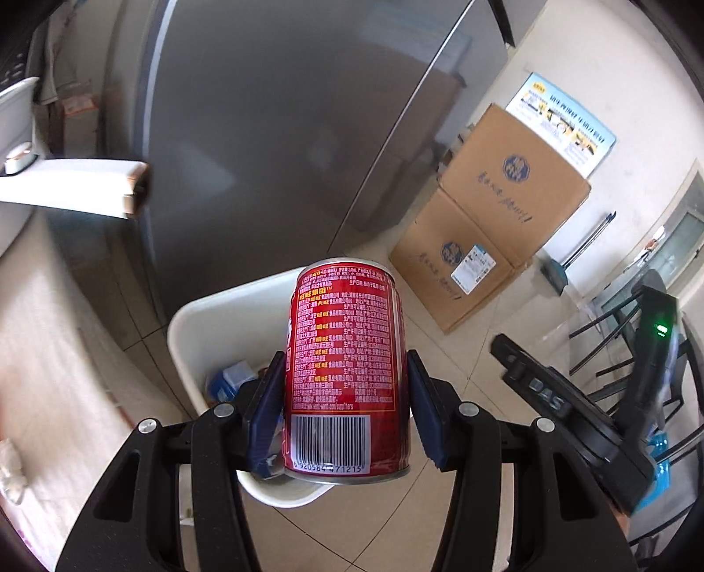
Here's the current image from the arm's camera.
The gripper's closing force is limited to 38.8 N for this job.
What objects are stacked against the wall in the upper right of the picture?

Brown cardboard boxes

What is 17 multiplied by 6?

102

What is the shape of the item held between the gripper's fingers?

A cylinder

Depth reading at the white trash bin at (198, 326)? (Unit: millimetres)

Its depth is about 261 mm.

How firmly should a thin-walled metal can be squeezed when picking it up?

Gently, to avoid denting it

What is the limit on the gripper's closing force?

The closing force is limited to 38.8 N.

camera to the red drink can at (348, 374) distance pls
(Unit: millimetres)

87 mm from the camera.

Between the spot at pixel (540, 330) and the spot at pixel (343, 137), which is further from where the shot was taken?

The spot at pixel (540, 330), it's more distant.

